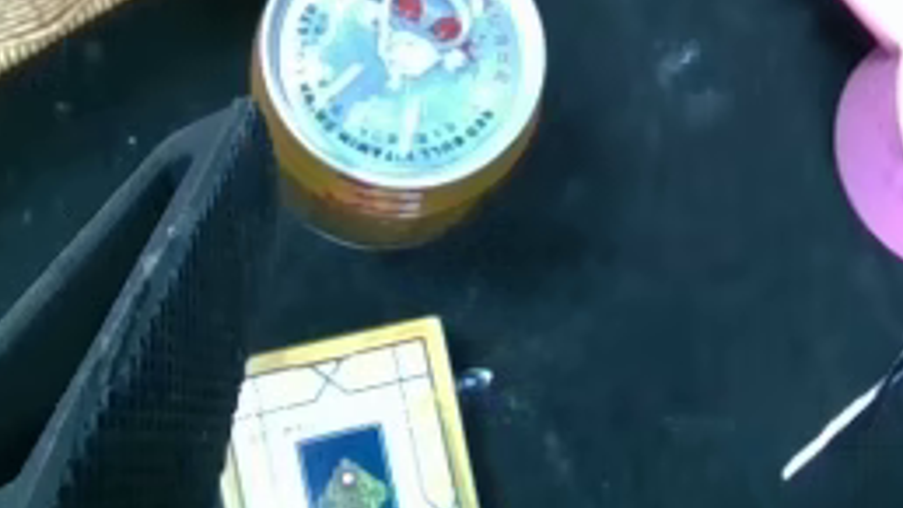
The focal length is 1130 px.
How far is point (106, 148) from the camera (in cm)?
30.2
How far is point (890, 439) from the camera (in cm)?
33.9
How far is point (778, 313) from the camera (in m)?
0.338
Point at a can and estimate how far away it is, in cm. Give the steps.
Location: (400, 29)
Edges: (253, 82), (540, 82)
Size in pixels = 540 − 253 = 287 px
Physical size ≈ 6.0 cm
Depth = focal length × physical size ÷ size in pixels = 1130 × 6.0 ÷ 287 = 23.6 cm
